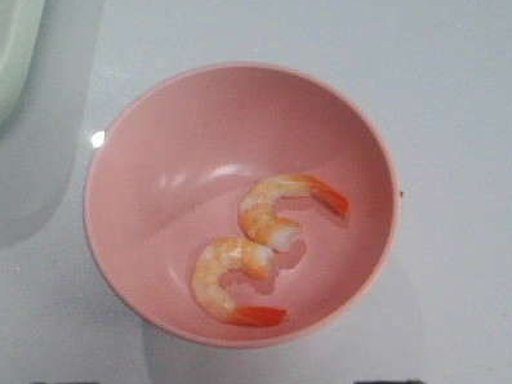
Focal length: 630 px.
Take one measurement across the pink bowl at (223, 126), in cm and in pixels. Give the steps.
Real size: about 13.4 cm
Edge pixels: (84, 205), (396, 205)
Apparent size = 396 - 84 = 312 px
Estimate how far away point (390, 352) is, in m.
0.31
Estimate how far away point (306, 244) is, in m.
0.32
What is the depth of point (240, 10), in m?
0.39
